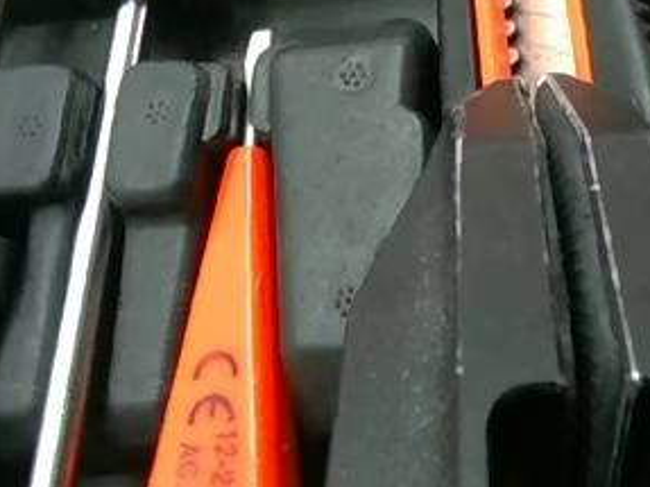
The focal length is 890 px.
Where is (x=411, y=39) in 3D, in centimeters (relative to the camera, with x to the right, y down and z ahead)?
(1.1, -2.6, 11.4)

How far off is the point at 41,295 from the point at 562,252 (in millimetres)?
77

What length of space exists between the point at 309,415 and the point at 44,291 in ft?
0.13

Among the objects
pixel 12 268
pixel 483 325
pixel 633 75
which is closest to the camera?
pixel 483 325

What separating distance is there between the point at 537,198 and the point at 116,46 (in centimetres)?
8.5

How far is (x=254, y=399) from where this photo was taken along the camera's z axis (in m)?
0.10

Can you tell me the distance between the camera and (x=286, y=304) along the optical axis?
0.11 metres

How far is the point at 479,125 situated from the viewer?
0.267ft

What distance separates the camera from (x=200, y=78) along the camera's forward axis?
12.2cm

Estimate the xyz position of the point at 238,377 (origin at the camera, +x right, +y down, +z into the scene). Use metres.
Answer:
(-0.009, 0.015, 0.105)

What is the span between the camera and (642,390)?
5.5 cm

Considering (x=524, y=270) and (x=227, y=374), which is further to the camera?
(x=227, y=374)

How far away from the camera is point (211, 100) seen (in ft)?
0.40

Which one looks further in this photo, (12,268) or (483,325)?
(12,268)

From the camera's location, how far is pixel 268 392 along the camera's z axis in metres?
0.10

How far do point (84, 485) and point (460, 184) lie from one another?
6.9cm

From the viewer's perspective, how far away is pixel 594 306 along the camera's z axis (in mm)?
61

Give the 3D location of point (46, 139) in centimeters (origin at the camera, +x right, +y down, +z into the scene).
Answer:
(-3.7, -1.4, 12.6)

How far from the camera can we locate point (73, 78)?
0.426 ft

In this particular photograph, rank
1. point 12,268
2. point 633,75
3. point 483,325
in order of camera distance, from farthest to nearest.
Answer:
point 12,268 > point 633,75 > point 483,325

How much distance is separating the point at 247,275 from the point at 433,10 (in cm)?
5.2

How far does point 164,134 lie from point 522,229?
67mm
